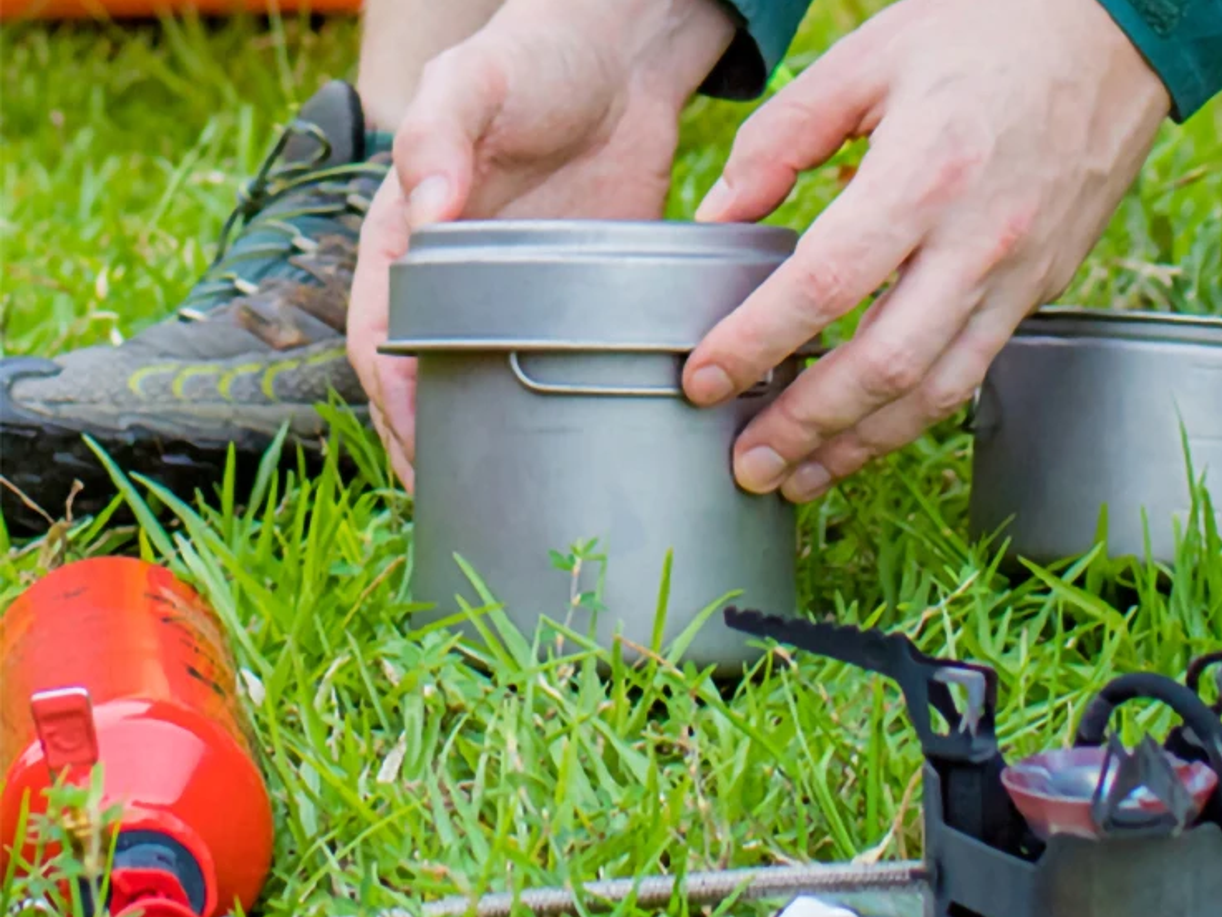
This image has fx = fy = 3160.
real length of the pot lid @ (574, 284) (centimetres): 12.6
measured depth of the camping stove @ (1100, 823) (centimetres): 81.5
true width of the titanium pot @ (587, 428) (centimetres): 12.6
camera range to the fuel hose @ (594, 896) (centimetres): 87.0
